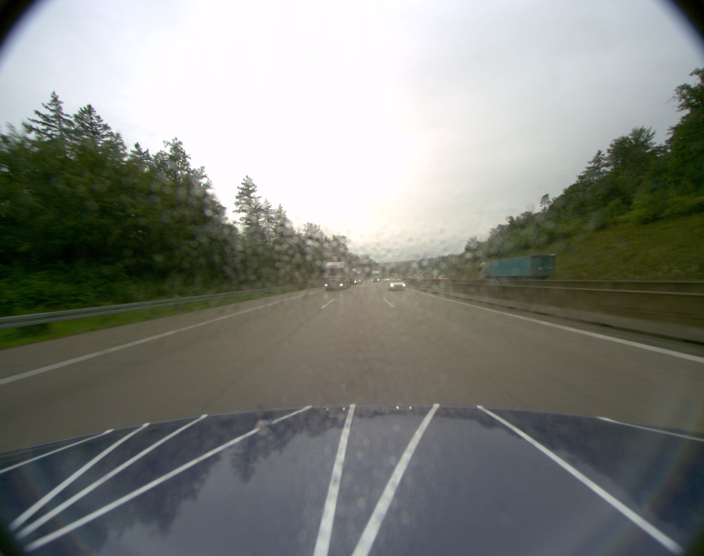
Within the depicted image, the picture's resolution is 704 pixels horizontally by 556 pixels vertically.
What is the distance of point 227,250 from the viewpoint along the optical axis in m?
25.3

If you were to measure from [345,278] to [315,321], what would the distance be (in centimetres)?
2525

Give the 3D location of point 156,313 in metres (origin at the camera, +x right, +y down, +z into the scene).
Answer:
(-9.32, 1.56, 11.71)

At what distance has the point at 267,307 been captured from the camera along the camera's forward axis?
589 inches

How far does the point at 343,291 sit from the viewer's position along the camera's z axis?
29.7m

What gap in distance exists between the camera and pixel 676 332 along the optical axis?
537 cm

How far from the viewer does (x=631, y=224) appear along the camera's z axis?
37002 millimetres

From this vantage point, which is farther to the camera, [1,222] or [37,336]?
[1,222]

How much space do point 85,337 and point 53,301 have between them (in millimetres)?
5525

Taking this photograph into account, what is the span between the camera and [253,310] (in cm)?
1382

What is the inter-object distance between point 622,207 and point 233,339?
73891 millimetres

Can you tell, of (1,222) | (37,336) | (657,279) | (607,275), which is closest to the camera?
(37,336)

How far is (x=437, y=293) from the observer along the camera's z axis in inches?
879

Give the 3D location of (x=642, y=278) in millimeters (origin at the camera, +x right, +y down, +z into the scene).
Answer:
(30596, -248, 26140)

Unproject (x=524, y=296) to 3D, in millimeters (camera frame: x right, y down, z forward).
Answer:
(7202, 665, 10382)

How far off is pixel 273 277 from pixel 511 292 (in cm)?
3511

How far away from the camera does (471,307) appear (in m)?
12.9

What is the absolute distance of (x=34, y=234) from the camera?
37.5 ft

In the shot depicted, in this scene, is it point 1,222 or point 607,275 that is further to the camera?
point 607,275

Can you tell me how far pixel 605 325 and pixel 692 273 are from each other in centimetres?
2841

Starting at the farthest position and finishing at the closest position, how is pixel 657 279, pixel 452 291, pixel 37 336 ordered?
1. pixel 657 279
2. pixel 452 291
3. pixel 37 336

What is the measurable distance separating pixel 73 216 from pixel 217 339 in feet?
50.3

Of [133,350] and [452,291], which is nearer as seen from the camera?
[133,350]
